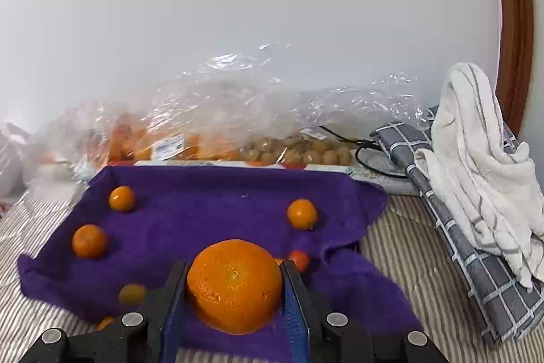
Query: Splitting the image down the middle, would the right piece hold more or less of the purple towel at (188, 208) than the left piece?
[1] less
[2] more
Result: 1
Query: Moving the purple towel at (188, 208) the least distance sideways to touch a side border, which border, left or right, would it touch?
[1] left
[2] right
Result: 1
